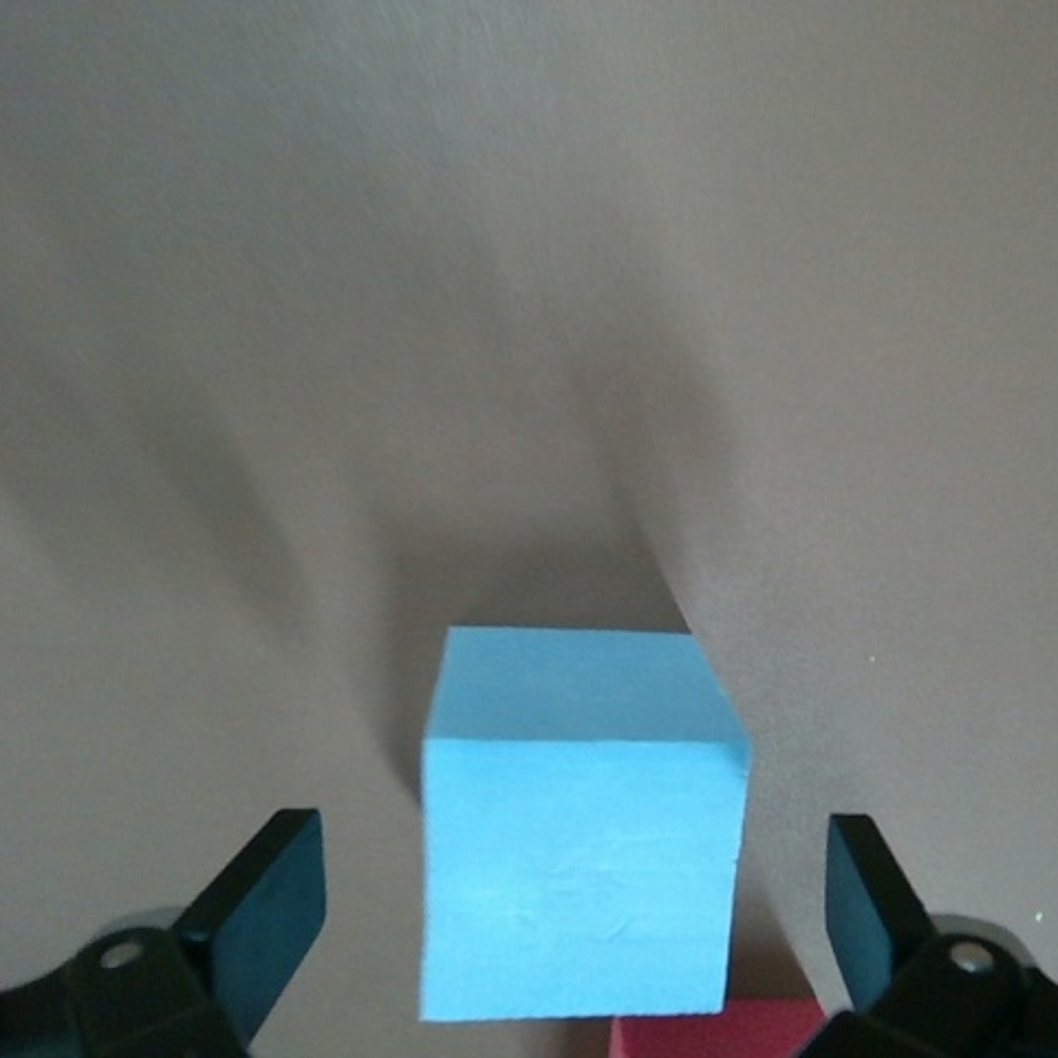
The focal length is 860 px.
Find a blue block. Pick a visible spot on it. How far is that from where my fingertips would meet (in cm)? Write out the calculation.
Where the fingertips would meet: pixel (574, 861), depth ≈ 16.4 cm
Blue block: pixel (585, 761), depth ≈ 15.3 cm
Forward = object depth − fingertip depth = 15.3 − 16.4 = -1.1 cm
Right of the fingertips ≈ 0.3 cm
Down from the fingertips ≈ -2.2 cm
Total distance = √(forward² + right² + down²) = √((-1.1)² + 0.3² + (-2.2)²) = 2.5 cm
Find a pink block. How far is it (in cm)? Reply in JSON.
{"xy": [750, 1026], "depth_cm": 23.6}
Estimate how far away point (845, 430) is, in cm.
20.7
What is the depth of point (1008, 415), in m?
0.211
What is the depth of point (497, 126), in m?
0.181
